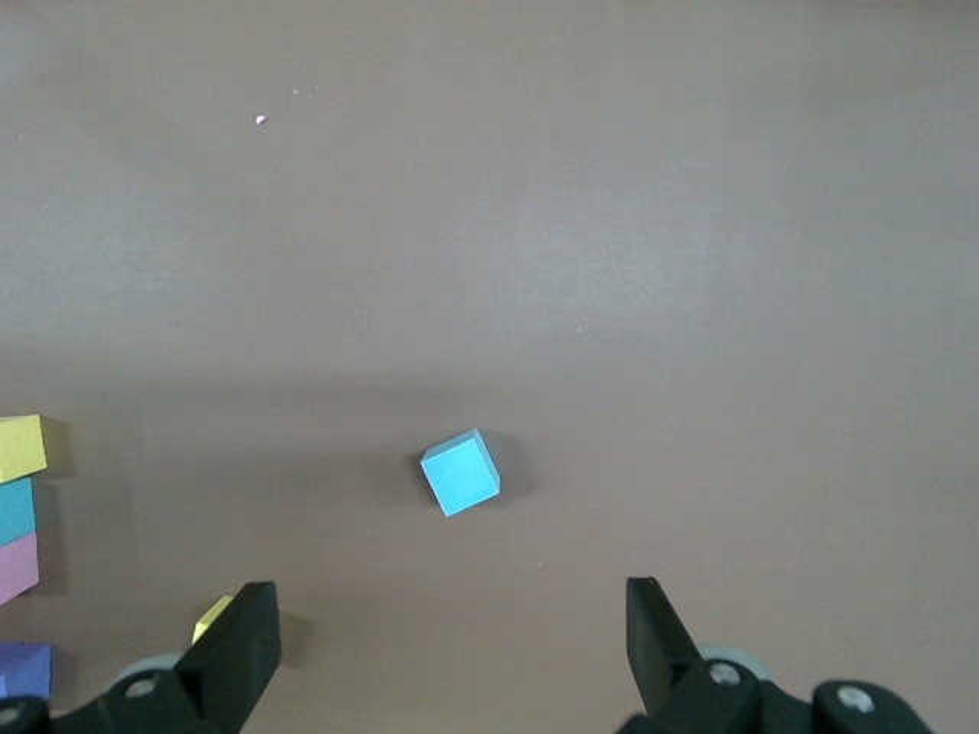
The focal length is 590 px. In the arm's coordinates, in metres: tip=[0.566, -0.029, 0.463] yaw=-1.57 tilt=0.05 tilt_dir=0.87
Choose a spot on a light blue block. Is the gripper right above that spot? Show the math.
Light blue block: pixel (464, 477)
Spot straight below the gripper: (495, 388)
Offset right in the picture: about -0.030 m
Offset up in the picture: about -0.081 m
Picture right, in the arm's axes = (cos(yaw), sin(yaw)) = (cos(-1.57), sin(-1.57)) = (0.001, -1.000)
Picture up, in the arm's axes = (-sin(yaw), cos(yaw)) = (1.000, 0.001)
Move = offset right * picture right + offset up * picture up = -0.030 * (0.001, -1.000) + (-0.081) * (1.000, 0.001) = (-0.081, 0.030) m
Target = tip + move = (0.566, -0.029) + (-0.081, 0.030) = (0.485, 0.001) m
Length of the move = sqrt((-0.081)^2 + 0.030^2) = 0.086 m
Lined up (within 0.02 m)? 0.086 >= 0.02, so no
